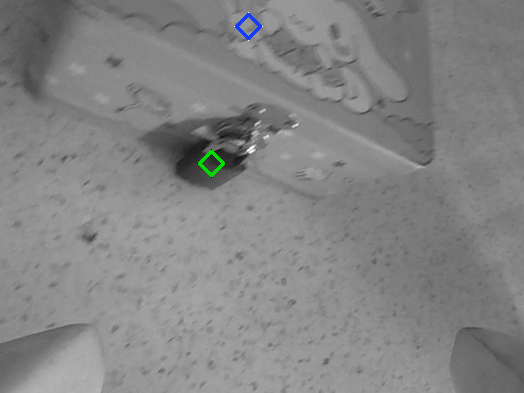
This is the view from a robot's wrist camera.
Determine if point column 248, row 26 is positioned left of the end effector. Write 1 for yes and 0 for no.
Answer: 1
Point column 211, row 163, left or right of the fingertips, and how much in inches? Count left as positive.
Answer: 1.2
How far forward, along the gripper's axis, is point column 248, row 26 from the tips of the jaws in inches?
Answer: 4.1
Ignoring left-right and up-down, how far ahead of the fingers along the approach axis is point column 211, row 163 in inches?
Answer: 4.5
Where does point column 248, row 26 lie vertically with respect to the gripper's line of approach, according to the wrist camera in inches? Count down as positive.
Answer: -2.0
